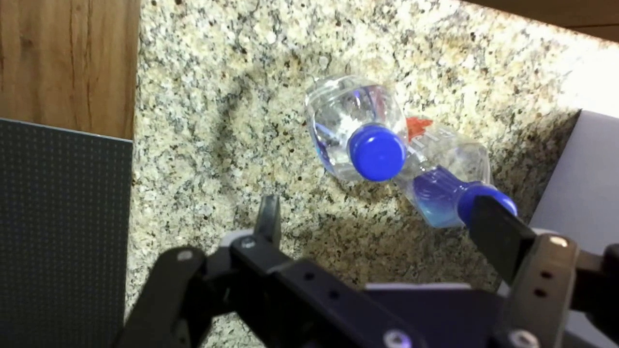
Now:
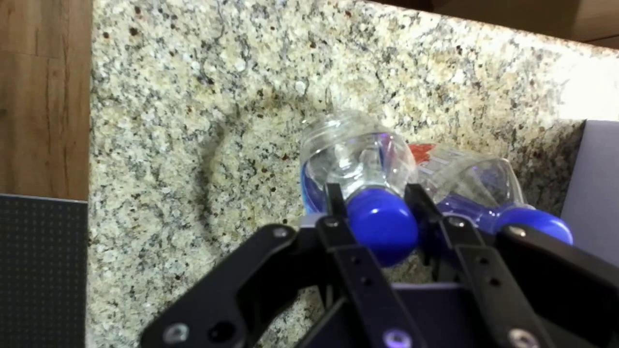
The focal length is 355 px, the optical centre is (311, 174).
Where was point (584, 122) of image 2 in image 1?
[579, 111]
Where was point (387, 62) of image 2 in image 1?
[404, 43]
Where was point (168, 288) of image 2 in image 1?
[197, 225]
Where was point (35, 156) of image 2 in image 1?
[60, 89]
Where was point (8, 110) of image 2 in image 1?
[33, 42]
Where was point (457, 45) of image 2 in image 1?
[471, 32]
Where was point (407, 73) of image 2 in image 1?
[422, 55]
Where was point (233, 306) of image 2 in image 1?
on the gripper
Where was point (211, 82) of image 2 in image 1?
[244, 51]
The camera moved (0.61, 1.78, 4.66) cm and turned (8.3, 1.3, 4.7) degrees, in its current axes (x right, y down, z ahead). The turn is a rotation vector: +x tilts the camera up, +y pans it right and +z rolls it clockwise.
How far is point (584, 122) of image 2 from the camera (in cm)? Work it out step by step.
Same point in image 1: (579, 111)
Lens distortion: small
Without the rotation = (579, 111) rotated by (-8.3, -1.3, -4.7) degrees = (558, 143)
Parallax in x = 558 - 584 = -26 px
Pixels from centre = 558 - 311 = 247 px
Depth = (focal length × move right - pixels from centre × move ahead) / parallax = (355 × 0.61 - 247 × 4.66) / (-26) = (216.55 - 1151.02) / (-26) = -934.47 / (-26) = 35.9 cm
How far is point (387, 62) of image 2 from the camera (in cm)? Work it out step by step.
Same point in image 1: (404, 43)
Lens distortion: small
Without the rotation = (404, 43) rotated by (-8.3, -1.3, -4.7) degrees = (383, 93)
Parallax in y = 93 - 62 = 31 px
Pixels from centre = 93 - 174 = -81 px
Depth = (focal length × move down - pixels from centre × move ahead) / parallax = (355 × 1.78 - (-81) × 4.66) / 31 = (631.9 - (-377.46)) / 31 = 1009.36 / 31 = 32.6 cm
